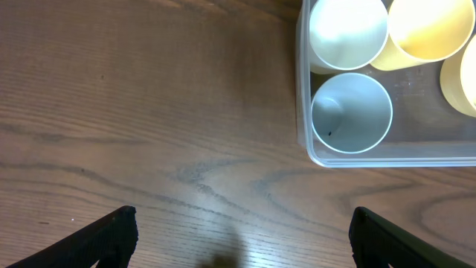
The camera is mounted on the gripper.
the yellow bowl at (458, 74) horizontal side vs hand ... Right.
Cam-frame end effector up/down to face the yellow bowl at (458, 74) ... Up.
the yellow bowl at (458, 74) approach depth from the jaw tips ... 7.8 inches.
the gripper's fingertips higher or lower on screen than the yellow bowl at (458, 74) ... Lower.
